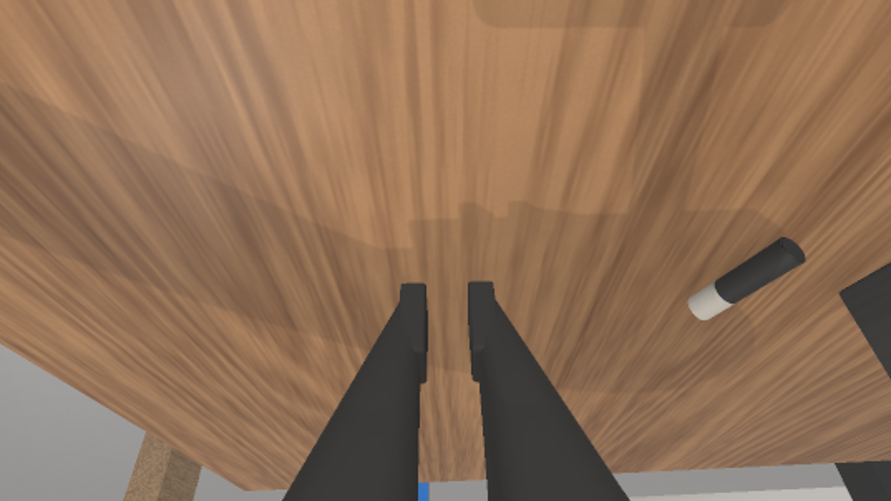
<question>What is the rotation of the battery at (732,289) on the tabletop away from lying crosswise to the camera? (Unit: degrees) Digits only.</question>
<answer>68</answer>
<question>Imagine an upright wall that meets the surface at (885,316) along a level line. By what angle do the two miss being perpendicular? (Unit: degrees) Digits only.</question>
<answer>90</answer>
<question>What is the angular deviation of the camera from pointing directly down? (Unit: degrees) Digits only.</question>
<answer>55</answer>
